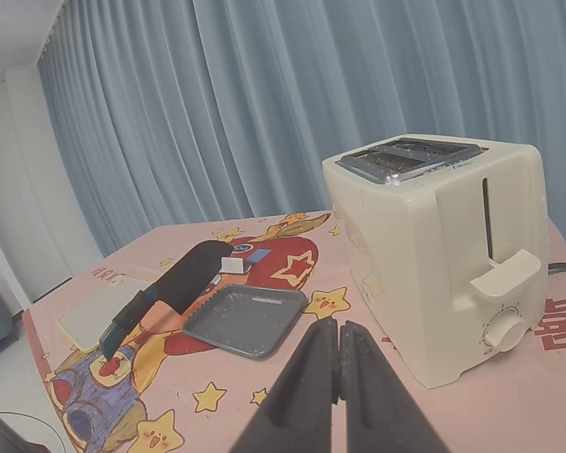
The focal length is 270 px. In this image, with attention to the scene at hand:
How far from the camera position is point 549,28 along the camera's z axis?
1.409 feet

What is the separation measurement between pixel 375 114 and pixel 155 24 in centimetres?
137.3

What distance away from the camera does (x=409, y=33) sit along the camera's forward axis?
70.2 centimetres

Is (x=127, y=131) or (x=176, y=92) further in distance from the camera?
(x=127, y=131)

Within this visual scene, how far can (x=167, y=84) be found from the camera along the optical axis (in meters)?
1.382

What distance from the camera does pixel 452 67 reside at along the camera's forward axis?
664 millimetres

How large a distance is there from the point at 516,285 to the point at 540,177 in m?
0.073

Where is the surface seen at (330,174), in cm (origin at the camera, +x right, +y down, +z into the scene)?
(4.7, -5.3, 26.9)

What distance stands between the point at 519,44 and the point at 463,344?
0.965 metres

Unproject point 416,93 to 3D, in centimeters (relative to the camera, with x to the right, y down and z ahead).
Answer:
(45.2, -46.0, 78.0)

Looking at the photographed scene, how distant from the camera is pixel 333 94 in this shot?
0.938m

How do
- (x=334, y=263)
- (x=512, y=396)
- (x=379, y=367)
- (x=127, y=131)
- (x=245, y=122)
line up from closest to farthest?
1. (x=379, y=367)
2. (x=512, y=396)
3. (x=334, y=263)
4. (x=245, y=122)
5. (x=127, y=131)

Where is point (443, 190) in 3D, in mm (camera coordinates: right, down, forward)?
(84, -17, 126)

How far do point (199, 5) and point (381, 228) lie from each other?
141.5 centimetres

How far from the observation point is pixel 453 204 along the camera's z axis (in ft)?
0.415

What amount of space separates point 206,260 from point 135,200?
2039 millimetres

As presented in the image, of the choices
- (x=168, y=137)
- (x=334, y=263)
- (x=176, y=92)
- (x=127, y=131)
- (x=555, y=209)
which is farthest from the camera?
(x=127, y=131)

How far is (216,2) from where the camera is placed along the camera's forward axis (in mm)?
1000

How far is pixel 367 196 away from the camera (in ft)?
0.567

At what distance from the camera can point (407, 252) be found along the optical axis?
145 mm

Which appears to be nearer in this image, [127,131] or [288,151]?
[288,151]

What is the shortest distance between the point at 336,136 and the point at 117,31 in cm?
172.4

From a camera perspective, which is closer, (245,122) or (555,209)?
(555,209)
